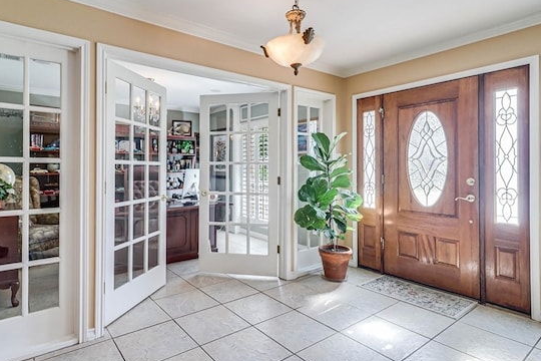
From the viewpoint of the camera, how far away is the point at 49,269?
2.02 metres

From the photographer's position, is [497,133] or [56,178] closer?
[56,178]

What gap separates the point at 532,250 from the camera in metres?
2.63

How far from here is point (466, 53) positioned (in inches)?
118

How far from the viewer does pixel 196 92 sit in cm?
479

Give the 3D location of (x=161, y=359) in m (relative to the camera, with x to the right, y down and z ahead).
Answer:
(-0.70, 1.15, 1.92)

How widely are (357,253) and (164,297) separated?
2368 mm

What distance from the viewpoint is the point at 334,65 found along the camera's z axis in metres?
3.72

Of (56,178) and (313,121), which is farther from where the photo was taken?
(313,121)

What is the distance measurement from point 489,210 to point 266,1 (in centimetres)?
262

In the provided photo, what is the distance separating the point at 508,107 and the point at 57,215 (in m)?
3.72

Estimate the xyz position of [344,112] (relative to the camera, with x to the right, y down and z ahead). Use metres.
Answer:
(0.93, -0.87, 3.96)

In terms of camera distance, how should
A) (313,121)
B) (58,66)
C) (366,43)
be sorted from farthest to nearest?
1. (313,121)
2. (366,43)
3. (58,66)

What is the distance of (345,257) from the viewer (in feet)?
11.0

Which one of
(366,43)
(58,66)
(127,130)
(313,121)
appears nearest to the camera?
(58,66)

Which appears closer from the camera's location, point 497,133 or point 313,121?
point 497,133

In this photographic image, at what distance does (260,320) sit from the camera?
8.09 ft

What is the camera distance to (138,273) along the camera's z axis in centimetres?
271

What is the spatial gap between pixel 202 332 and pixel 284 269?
1316 millimetres

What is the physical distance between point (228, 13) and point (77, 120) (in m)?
1.43

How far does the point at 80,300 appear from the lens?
2.08 metres

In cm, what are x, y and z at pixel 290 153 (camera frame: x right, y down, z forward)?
(21, -29, 335)

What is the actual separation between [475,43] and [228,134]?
2.52m
